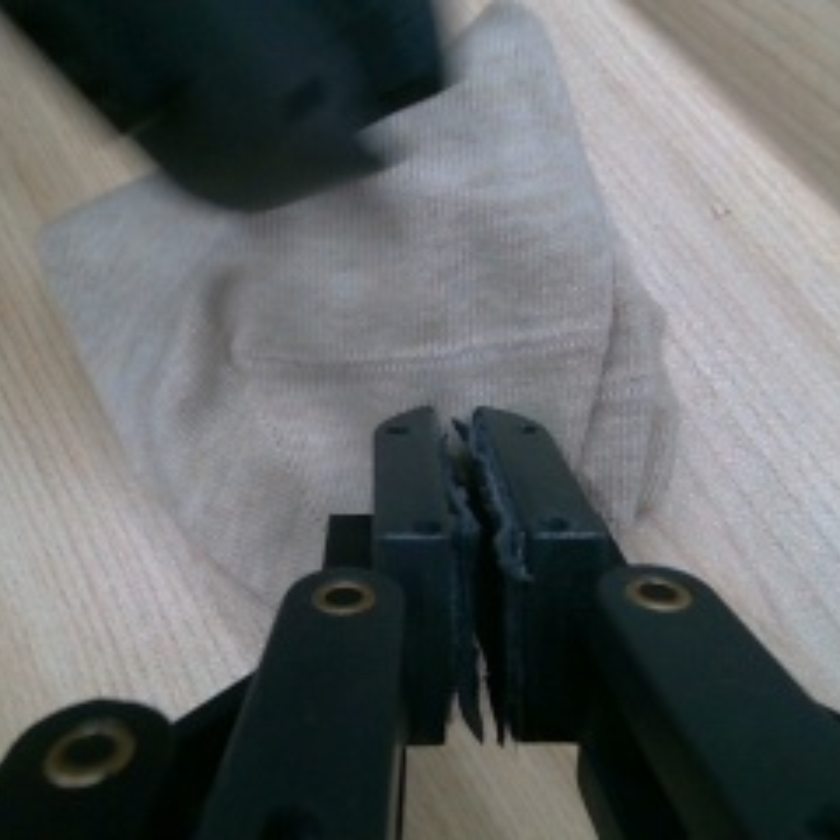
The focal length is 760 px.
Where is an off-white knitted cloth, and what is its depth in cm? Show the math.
Location: (432, 288)
Edges: (129, 448), (618, 239)
Size in pixels = √((618 − 129)² + (448 − 239)²) = 532 px
Physical size ≈ 9.2 cm
Distance = focal length × physical size ÷ size in pixels = 760 × 9.2 ÷ 532 = 13.1 cm
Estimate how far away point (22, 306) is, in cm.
14.1
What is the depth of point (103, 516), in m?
0.127
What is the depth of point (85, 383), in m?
0.135
